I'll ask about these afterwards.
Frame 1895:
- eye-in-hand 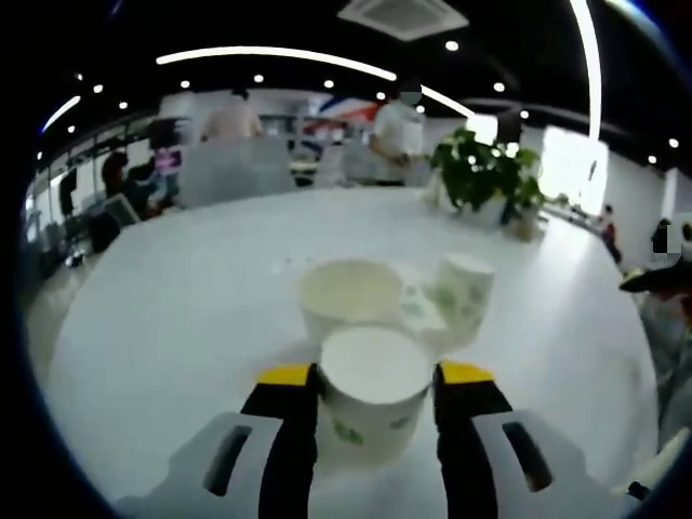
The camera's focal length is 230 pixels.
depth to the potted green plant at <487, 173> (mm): 536
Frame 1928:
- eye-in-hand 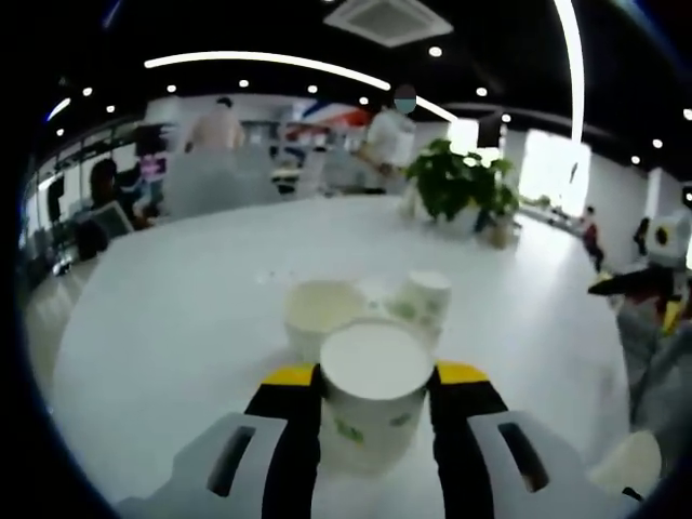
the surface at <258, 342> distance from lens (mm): 240
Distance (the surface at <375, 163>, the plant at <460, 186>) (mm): 917
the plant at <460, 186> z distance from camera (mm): 602
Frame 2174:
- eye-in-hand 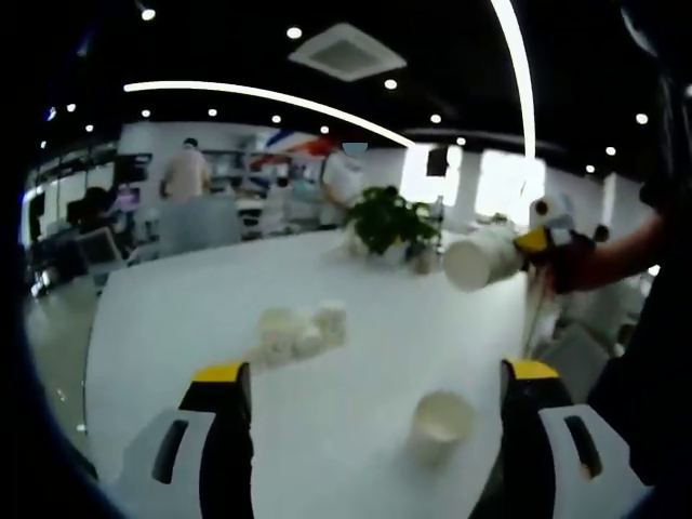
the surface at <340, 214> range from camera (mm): 1626
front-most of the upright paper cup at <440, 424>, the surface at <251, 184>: upright paper cup at <440, 424>
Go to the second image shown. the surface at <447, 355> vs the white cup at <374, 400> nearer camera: white cup at <374, 400>
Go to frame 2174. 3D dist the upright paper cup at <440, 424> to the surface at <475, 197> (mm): 5523
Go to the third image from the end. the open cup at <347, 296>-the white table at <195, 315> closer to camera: open cup
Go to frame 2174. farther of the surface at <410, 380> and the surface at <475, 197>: surface at <475, 197>
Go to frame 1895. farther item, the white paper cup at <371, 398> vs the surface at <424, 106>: surface at <424, 106>
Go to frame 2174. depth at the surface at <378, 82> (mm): 2804
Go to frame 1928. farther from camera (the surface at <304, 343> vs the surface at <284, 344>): surface at <284, 344>
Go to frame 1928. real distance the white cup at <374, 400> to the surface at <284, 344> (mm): 196
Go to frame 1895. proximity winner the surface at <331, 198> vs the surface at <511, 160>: surface at <511, 160>
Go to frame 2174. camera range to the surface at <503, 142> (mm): 4131
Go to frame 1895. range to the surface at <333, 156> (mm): 2191
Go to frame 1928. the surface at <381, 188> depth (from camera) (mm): 1428
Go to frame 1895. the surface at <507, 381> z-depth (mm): 175
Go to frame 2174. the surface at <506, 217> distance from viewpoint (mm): 3697
